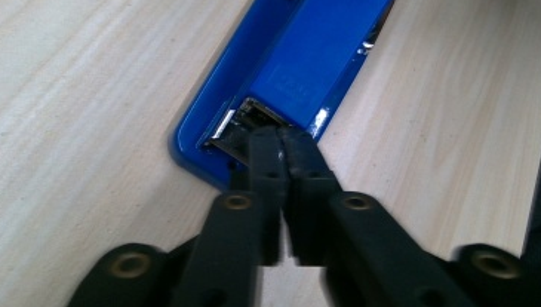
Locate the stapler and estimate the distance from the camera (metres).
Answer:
[313, 58], 0.111 metres

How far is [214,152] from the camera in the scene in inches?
4.24

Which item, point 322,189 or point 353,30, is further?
point 353,30

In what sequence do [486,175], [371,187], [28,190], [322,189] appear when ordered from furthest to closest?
1. [486,175]
2. [371,187]
3. [28,190]
4. [322,189]

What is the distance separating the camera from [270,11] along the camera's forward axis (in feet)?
0.452

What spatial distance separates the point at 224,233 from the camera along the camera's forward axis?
0.209 ft

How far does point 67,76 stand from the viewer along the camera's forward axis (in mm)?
113

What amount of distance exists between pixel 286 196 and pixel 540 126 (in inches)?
7.87

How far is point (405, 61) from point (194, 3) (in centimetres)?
11.0

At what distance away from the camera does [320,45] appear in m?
0.112

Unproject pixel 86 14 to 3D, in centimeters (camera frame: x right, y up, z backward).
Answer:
(-7.1, 5.4, -12.0)

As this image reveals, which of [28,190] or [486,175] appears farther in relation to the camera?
[486,175]

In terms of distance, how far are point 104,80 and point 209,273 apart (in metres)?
0.094

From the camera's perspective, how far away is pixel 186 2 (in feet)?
0.445

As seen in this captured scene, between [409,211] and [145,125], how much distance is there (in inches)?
4.79

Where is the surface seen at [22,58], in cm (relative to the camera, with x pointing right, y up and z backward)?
(-8.7, 3.3, -10.9)

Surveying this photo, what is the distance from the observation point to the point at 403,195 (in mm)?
152

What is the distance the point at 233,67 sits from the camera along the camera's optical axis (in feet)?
0.425
